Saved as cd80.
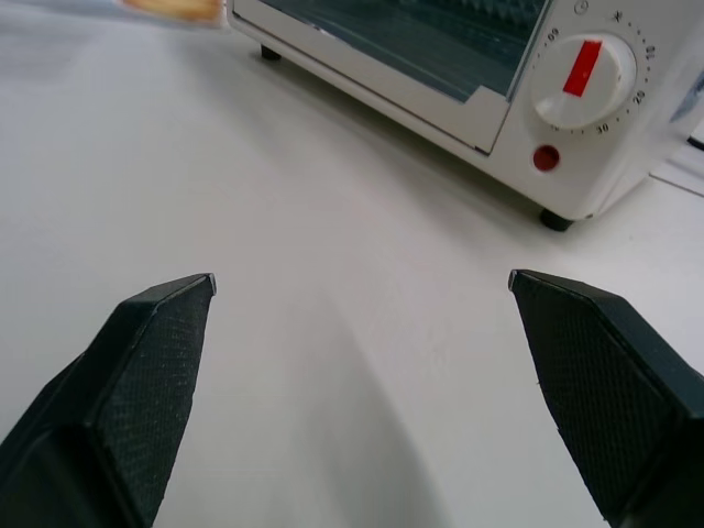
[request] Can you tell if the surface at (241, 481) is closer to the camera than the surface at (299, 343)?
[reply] yes
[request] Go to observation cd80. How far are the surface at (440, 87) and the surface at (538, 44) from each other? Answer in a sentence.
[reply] I get 6.1 cm.
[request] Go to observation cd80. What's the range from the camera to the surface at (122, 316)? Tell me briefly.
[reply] Around 7.2 cm.
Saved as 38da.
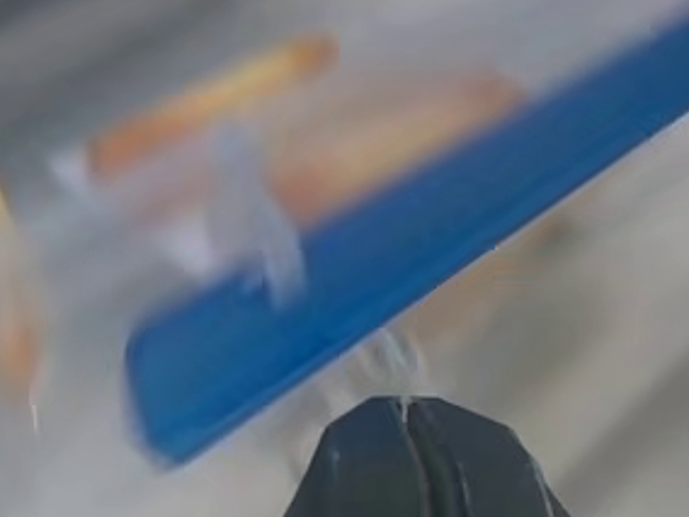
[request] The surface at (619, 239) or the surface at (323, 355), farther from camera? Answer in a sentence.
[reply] The surface at (619, 239) lies farther out.
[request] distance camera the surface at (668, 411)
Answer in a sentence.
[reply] The depth is 21.1 cm.
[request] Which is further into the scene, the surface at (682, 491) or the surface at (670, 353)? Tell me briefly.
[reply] Probably the surface at (670, 353).
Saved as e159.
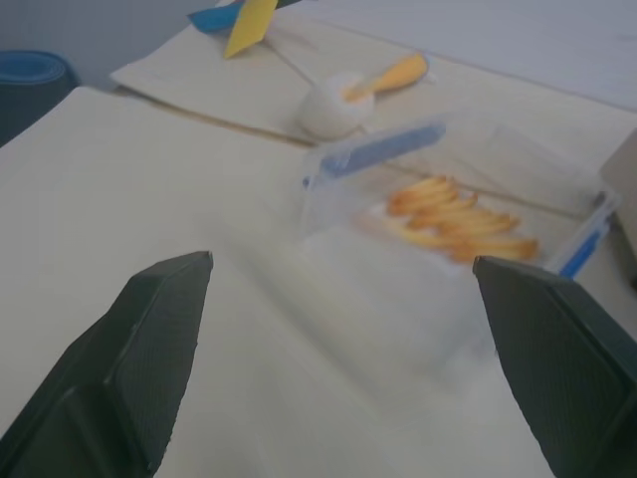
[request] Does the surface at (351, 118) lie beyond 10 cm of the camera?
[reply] yes
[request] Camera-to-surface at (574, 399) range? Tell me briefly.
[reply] Estimated at 6.4 cm.
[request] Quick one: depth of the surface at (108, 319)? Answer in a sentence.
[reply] I'd estimate 6.5 cm.
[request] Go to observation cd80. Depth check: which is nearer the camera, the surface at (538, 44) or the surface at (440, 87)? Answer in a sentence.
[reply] The surface at (538, 44) is the nearer one.
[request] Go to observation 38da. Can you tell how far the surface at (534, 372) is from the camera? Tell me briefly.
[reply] Close to 21.5 cm.
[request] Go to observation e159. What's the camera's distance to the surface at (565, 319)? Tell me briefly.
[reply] Roughly 6.7 cm from the viewpoint.
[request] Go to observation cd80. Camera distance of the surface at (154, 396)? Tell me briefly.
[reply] Maybe 7.0 cm.
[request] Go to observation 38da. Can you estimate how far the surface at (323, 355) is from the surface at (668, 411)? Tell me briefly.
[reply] roughly 10.8 cm
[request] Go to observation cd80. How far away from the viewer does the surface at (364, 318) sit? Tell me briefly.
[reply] Somewhere near 17.1 cm.
